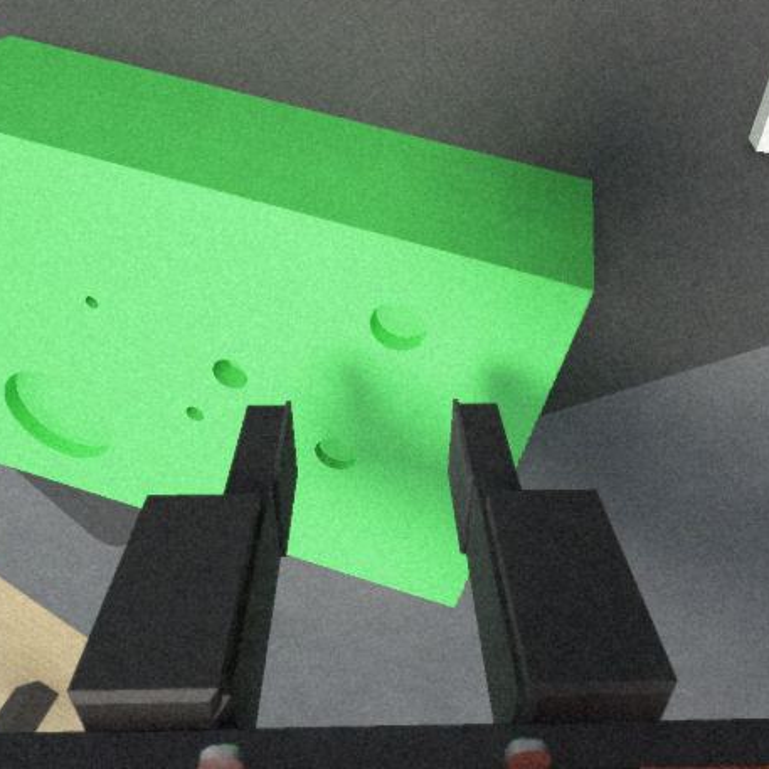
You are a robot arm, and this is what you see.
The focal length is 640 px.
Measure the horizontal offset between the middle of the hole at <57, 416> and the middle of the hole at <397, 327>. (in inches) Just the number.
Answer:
5
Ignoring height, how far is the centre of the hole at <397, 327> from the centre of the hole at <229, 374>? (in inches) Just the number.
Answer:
2
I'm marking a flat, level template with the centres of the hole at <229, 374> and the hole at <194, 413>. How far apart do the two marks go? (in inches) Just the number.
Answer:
1
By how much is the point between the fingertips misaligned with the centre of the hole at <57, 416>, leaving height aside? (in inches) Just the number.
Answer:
5
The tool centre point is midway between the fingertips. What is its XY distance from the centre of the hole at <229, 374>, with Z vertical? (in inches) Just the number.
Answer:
2
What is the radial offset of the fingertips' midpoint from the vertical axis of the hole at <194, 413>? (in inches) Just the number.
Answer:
3
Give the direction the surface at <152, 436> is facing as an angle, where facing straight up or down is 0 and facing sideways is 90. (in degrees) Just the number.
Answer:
0
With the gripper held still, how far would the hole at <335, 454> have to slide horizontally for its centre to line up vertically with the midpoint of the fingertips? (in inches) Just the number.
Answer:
2
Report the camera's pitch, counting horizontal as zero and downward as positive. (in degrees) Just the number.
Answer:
48
